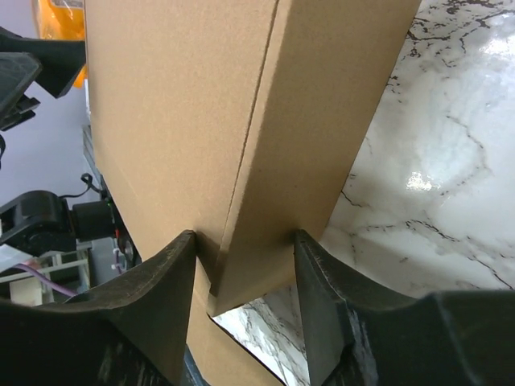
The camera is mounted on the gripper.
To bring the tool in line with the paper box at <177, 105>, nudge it left.
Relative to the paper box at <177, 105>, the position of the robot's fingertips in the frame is lower.
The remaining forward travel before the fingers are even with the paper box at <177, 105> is 4.3 centimetres.
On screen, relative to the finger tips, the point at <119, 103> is higher.
